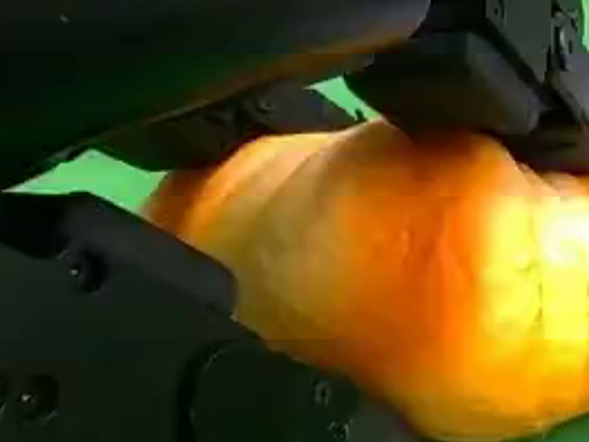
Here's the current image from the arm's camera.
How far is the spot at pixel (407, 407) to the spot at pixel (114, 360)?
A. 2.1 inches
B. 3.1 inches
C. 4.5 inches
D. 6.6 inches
A. 2.1 inches
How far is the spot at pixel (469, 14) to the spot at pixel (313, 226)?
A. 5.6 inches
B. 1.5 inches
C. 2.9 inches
B. 1.5 inches
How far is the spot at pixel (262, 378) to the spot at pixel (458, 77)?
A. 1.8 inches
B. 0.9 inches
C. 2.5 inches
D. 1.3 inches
A. 1.8 inches
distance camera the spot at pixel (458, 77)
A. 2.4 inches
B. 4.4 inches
B. 4.4 inches
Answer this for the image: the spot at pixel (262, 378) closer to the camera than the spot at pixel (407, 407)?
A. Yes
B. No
A. Yes
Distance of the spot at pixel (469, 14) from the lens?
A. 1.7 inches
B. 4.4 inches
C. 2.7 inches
B. 4.4 inches
